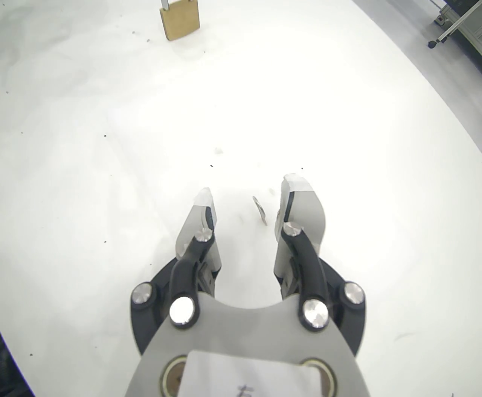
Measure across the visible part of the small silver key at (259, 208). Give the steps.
Actual size ≈ 3.0 cm
Opposite edges: (254, 196), (267, 224)
Size in pixels = √((267 − 254)² + (224 − 196)²) = 31 px
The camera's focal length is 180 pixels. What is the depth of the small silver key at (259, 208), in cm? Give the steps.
Distance from the camera = focal length × actual size / size in pixels = 180 × 3.0 / 31 = 17.4 cm
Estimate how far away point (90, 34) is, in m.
0.197
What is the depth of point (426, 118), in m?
0.235
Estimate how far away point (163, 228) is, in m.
0.158
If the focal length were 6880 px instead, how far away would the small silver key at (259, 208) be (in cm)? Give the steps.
Distance from the camera = focal length × actual size / size in pixels = 6880 × 3.0 / 31 = 665.8 cm
